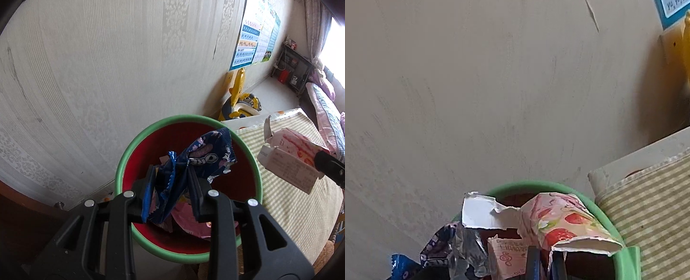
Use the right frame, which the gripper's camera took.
Q1. Of the surface at (376, 142) and the surface at (523, 213), which is a longer way from the camera?
A1. The surface at (376, 142)

Q2. Is it the case that the torn pink carton seen at (566, 226) is closer to the camera than the surface at (550, 131)?
A2. Yes

Q3. Checking: how far is the surface at (436, 0) from my camera right now? A rough figure will do.
A3. 37 cm

Q4. Let me know the depth of the surface at (524, 175). A rough figure will do.
A4. 56 cm

